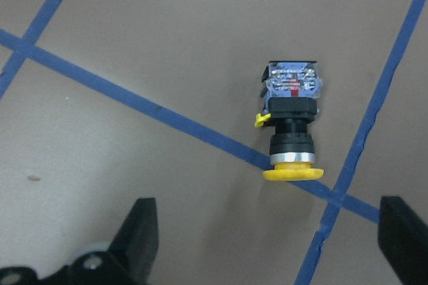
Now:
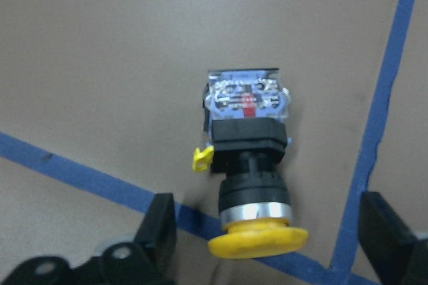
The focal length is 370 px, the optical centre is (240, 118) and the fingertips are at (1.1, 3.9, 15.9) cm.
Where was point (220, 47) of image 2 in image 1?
[274, 30]
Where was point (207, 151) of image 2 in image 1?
[265, 116]
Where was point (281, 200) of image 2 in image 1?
[309, 151]
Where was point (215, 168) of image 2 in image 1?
[267, 124]
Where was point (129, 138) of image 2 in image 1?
[210, 97]
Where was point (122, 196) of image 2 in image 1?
[207, 137]
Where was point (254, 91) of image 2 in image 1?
[299, 78]
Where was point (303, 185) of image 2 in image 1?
[322, 137]
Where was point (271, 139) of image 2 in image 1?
[307, 112]
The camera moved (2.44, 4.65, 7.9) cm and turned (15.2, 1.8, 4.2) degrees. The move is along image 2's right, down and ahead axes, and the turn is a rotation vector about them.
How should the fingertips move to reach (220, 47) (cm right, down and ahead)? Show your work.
In image 1: (274, 30)
Lens distortion: small
Without the rotation = (274, 30) rotated by (-15.2, -1.8, -4.2) degrees = (259, 128)
Disparity in y = 128 - 47 = 81 px
Pixels from centre = 128 - 118 = 10 px
Depth = (focal length * move down - pixels from centre * move ahead) / disparity = (370 * 4.65 - 10 * 7.9) / 81 = (1720.5 - 79) / 81 = 1641.5 / 81 = 20.3 cm
Right of the camera = (x - centre x) * depth / focal length = (220 - 240) * 20.3 / 370 = -1.1 cm
Down from the camera = (y - centre y) * depth / focal length = (47 - 118) * 20.3 / 370 = -3.9 cm
Offset = (right, down, depth) - fingertips = (-1.1, -3.9, 20.3) - (1.1, 3.9, 15.9) = (-2.2, -7.8, 4.4) cm
Between the fingers? no
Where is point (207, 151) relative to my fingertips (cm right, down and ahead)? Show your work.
In image 1: (265, 116)
Lens distortion: small
Without the rotation = (265, 116) rotated by (-15.2, -1.8, -4.2) degrees = (257, 215)
Disparity in y = 215 - 151 = 64 px
Pixels from centre = 215 - 118 = 97 px
Depth = (focal length * move down - pixels from centre * move ahead) / disparity = (370 * 4.65 - 97 * 7.9) / 64 = (1720.5 - 766.3) / 64 = 954.2 / 64 = 14.9 cm
Right of the camera = (x - centre x) * depth / focal length = (207 - 240) * 14.9 / 370 = -1.3 cm
Down from the camera = (y - centre y) * depth / focal length = (151 - 118) * 14.9 / 370 = 1.3 cm
Offset = (right, down, depth) - fingertips = (-1.3, 1.3, 14.9) - (1.1, 3.9, 15.9) = (-2.4, -2.6, -1.0) cm
Between the fingers? no
